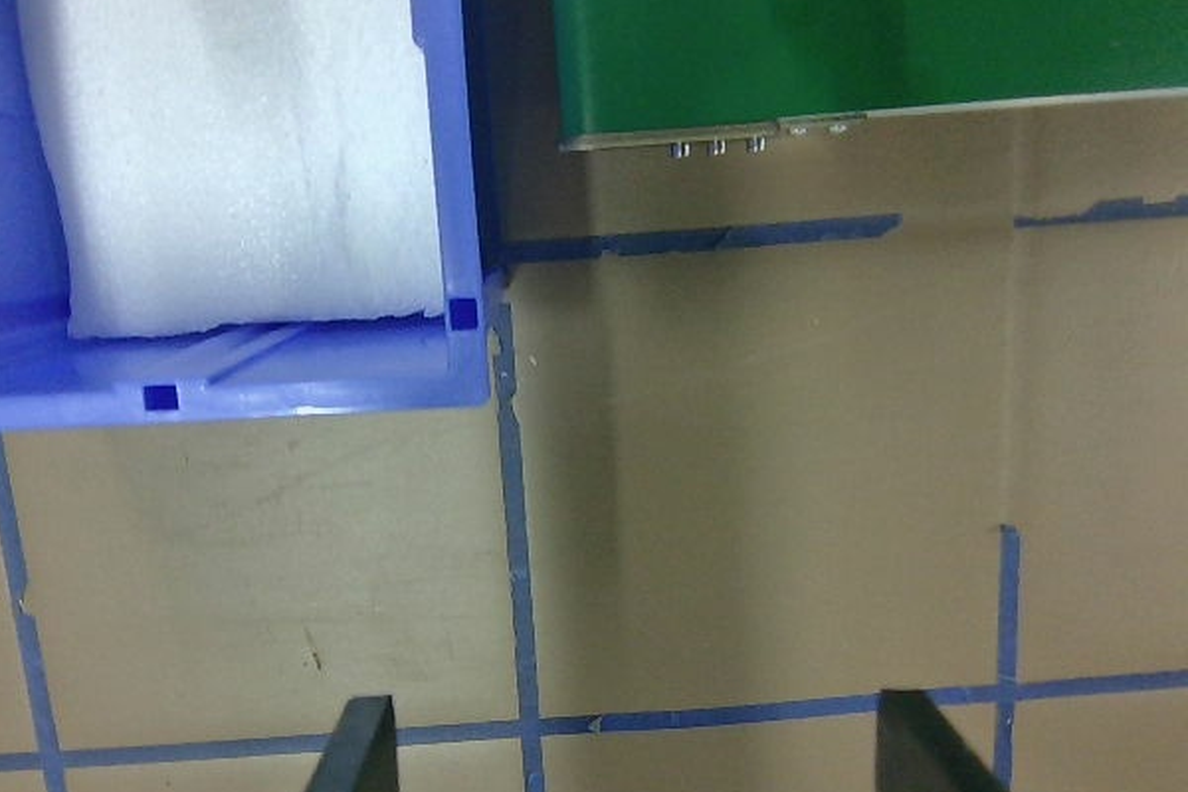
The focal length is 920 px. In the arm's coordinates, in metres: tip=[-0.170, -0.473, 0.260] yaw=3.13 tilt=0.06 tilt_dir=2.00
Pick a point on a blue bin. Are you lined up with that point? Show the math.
Blue bin: pixel (2, 369)
Spot straight below the gripper: (573, 420)
Offset right in the image ≈ -0.210 m
Offset up in the image ≈ 0.043 m
Image right, in the arm's axes = (cos(yaw), sin(yaw)) = (cos(3.13), sin(3.13)) = (-1.000, 0.012)
Image up, in the arm's axes = (-sin(yaw), cos(yaw)) = (-0.012, -1.000)
Move = offset right * image right + offset up * image up = -0.210 * (-1.000, 0.012) + 0.043 * (-0.012, -1.000) = (0.209, -0.046) m
Target = tip + move = (-0.170, -0.473) + (0.209, -0.046) = (0.039, -0.519) m
Length of the move = sqrt(0.209^2 + (-0.046)^2) = 0.214 m
Lined up (within 0.02 m)? 0.214 >= 0.02, so no
